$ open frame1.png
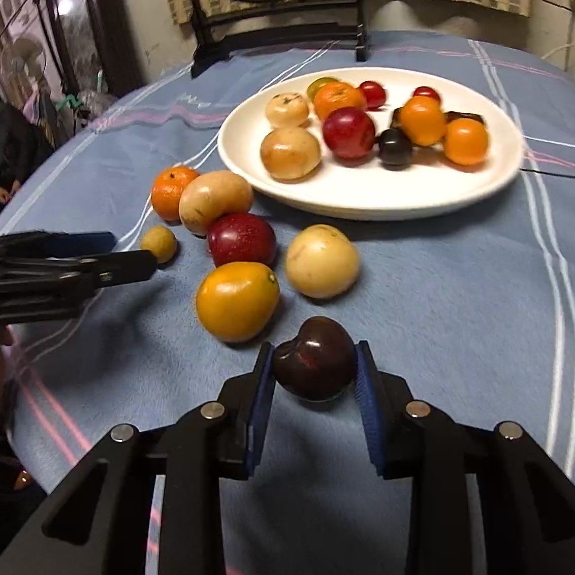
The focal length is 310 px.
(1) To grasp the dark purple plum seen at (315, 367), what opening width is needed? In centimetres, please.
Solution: around 3.0 cm
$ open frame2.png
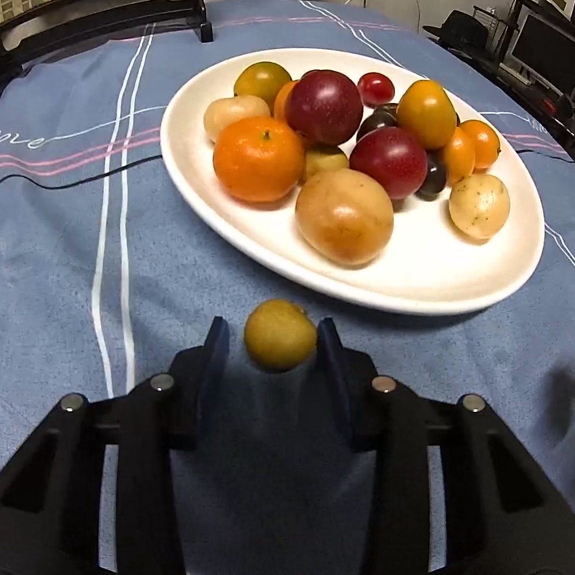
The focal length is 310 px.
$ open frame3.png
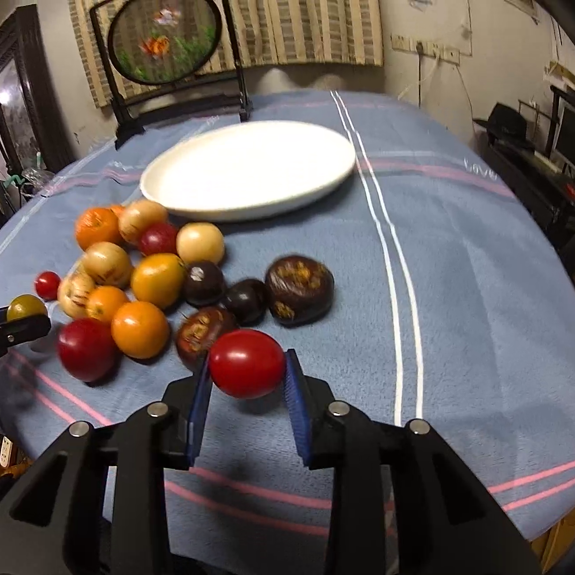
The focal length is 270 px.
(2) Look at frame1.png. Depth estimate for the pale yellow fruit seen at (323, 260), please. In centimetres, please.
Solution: around 14.7 cm
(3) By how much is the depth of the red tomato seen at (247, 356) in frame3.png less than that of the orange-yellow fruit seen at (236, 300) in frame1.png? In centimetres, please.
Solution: 2.8 cm
